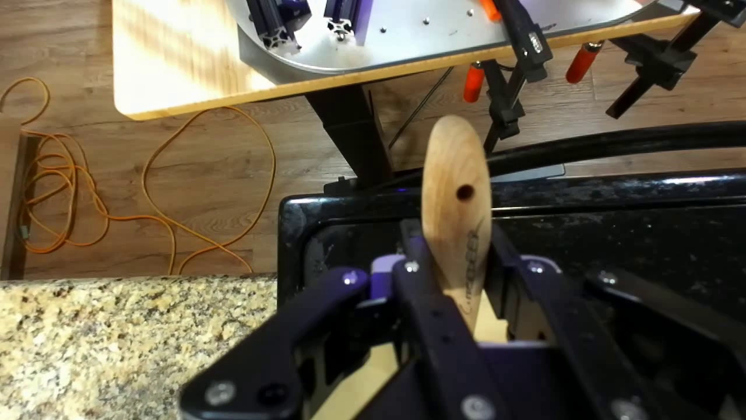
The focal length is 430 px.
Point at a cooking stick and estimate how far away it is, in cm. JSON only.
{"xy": [456, 205], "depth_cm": 13.9}
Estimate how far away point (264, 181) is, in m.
1.336
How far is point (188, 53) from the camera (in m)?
0.424
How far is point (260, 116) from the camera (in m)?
1.379
